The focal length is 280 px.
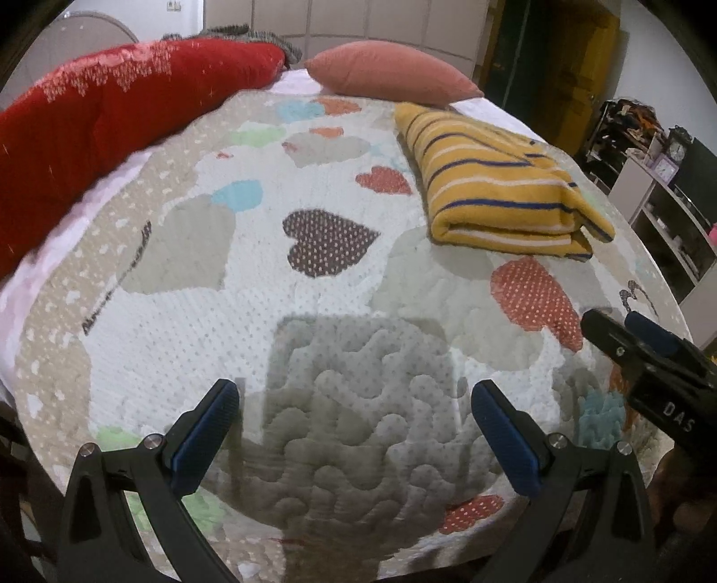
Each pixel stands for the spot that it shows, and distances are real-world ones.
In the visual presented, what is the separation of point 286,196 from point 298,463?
0.688 ft

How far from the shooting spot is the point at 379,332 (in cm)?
14.8

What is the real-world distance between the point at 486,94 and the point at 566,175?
306.9 cm

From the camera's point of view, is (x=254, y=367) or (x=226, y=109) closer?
(x=254, y=367)

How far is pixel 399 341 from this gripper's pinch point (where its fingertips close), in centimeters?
3.0

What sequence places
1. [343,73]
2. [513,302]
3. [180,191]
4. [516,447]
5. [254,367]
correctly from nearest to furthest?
[516,447] < [254,367] < [513,302] < [180,191] < [343,73]

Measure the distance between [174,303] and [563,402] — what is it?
24.9 centimetres

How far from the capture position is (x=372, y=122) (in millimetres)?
396

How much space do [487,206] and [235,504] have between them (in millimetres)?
239

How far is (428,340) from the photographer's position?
14.7 cm

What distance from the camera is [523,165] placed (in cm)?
18.3

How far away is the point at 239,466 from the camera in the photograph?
102mm

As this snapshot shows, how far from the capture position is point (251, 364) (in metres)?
0.13

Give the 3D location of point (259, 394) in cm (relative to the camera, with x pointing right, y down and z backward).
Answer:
(-4.5, 4.5, -11.9)

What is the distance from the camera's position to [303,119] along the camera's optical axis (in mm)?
383

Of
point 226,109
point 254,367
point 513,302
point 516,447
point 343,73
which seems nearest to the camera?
point 516,447

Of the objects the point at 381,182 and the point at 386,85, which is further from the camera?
the point at 386,85

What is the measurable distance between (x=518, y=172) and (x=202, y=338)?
25.5cm

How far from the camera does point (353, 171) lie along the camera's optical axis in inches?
10.74

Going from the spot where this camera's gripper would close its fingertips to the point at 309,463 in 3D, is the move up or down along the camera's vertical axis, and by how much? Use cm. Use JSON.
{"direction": "down", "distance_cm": 3.9}

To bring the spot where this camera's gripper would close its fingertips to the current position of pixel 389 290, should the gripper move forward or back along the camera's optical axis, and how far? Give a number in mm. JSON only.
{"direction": "forward", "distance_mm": 39}

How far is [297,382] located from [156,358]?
8.1cm

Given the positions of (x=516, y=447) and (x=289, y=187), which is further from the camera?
(x=289, y=187)

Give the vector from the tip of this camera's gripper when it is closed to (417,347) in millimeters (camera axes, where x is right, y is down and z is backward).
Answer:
(33, -9, -13)

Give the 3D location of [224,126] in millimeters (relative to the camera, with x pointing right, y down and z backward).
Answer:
(-216, -286, -352)

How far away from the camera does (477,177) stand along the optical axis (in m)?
0.18

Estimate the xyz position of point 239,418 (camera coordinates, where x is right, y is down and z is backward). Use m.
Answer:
(-0.054, 0.055, -0.112)
